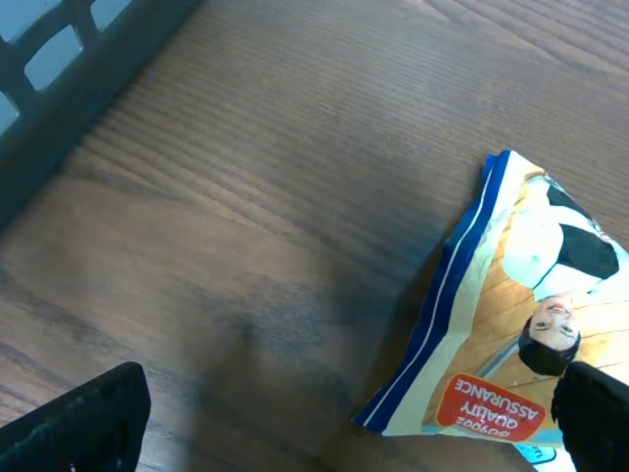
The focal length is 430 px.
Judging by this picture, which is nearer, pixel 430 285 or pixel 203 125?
pixel 430 285

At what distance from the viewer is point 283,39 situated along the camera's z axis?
237 mm

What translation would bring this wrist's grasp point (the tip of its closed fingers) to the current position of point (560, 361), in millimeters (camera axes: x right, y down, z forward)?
(66, 3, 25)

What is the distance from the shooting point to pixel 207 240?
187mm

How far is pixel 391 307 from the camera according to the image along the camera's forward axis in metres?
0.179

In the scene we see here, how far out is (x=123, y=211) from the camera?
18.9 centimetres

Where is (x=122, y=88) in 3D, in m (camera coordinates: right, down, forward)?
(-0.093, -0.072, 0.214)

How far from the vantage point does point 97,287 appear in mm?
176

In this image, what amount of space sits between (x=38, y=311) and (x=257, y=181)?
0.100m

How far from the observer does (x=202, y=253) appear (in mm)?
184

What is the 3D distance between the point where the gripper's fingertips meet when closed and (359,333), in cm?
8.0

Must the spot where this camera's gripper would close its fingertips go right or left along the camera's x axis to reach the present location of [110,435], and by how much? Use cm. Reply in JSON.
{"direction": "left", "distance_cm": 4.7}

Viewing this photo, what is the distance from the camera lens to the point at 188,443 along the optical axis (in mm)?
155

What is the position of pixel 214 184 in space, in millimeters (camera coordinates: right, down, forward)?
(-45, -24, 198)

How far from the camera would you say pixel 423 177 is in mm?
206

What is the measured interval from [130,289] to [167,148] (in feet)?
0.222

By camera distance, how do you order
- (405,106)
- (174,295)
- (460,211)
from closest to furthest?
(174,295) < (460,211) < (405,106)

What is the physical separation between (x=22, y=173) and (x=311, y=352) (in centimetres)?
13.5

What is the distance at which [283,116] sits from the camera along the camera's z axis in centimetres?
21.6

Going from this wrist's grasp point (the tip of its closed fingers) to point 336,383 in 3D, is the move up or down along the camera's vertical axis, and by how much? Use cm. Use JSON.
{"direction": "down", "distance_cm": 2.4}

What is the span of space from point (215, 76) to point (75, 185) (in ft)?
0.280

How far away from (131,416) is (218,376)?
0.072 meters

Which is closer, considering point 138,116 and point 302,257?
point 302,257

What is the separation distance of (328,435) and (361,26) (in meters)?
0.216

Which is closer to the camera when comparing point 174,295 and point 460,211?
point 174,295

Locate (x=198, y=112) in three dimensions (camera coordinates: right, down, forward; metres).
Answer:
(-0.056, -0.061, 0.213)

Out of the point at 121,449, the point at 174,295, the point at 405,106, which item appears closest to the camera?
the point at 121,449
